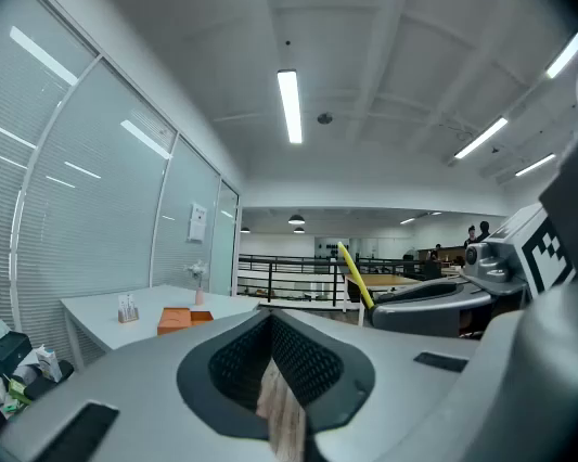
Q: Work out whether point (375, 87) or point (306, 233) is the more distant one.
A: point (306, 233)
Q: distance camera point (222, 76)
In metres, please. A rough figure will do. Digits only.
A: 1.8
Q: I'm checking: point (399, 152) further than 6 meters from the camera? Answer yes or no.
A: No
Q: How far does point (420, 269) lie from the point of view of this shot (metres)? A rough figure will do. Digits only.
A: 3.8
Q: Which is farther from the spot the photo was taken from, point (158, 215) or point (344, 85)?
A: point (344, 85)
